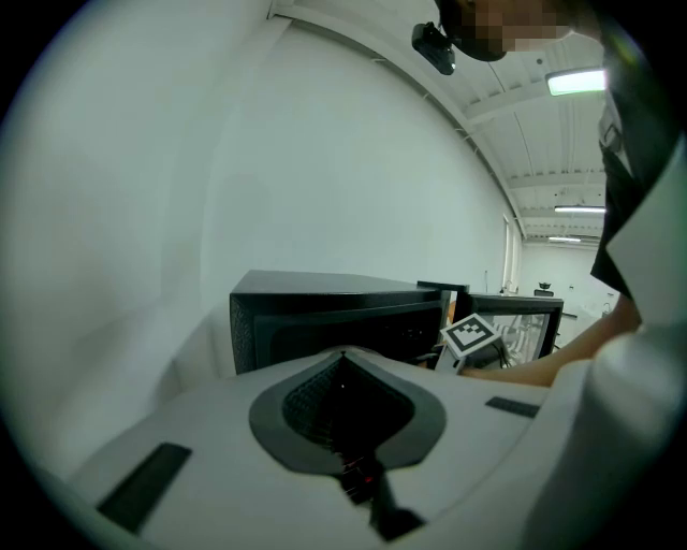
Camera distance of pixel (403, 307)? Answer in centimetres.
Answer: Approximately 23.5 centimetres.
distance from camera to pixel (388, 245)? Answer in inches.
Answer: Approximately 33.6 inches.
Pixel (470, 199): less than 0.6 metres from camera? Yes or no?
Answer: No.
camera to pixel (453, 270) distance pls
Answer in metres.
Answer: Approximately 1.226 metres.
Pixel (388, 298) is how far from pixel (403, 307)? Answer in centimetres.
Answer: Approximately 3.8 centimetres.
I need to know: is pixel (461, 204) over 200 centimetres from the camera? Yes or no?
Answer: No.
